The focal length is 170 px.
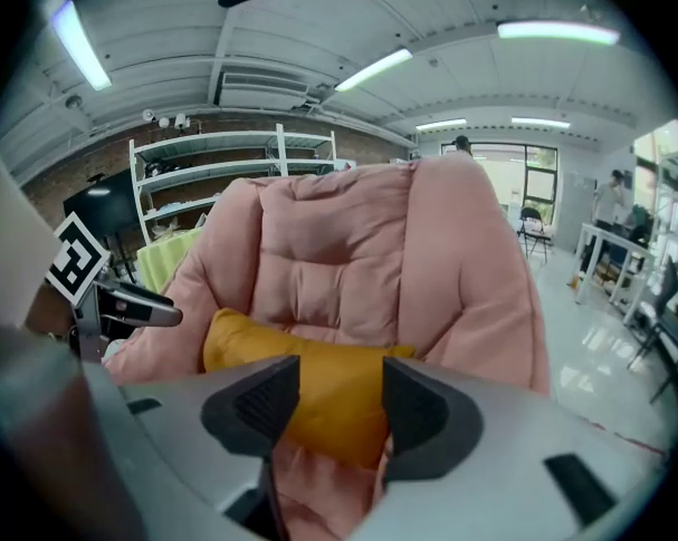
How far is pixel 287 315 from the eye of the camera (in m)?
0.363

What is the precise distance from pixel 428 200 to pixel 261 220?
38.4 centimetres

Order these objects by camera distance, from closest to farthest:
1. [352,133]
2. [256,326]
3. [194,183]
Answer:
[256,326] → [194,183] → [352,133]

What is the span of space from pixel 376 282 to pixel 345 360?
0.502 ft

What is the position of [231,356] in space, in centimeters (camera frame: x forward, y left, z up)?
(22.1, 16.8, -13.4)

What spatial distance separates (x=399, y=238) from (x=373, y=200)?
0.087m

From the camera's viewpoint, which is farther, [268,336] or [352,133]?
[352,133]

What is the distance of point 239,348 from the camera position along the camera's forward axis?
22.6cm

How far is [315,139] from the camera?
2.403 meters

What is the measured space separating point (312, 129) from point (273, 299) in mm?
3733

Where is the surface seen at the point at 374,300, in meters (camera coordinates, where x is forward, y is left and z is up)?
(0.297, -0.064, -0.054)

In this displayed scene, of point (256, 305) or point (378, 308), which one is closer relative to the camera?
point (378, 308)

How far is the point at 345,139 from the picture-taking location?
327.2 centimetres

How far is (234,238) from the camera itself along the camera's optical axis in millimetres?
361

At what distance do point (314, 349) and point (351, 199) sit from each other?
27.4cm

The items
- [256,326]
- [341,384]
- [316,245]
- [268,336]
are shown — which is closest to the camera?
[341,384]

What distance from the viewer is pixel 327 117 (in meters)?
2.629

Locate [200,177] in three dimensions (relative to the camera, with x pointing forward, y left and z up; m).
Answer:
(1.850, 1.990, 1.341)

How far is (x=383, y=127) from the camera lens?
3.480 meters

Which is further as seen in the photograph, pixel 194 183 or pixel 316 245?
pixel 194 183

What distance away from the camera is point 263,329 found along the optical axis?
0.272m

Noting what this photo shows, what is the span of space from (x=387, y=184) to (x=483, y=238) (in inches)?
7.96

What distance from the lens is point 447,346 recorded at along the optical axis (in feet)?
0.520
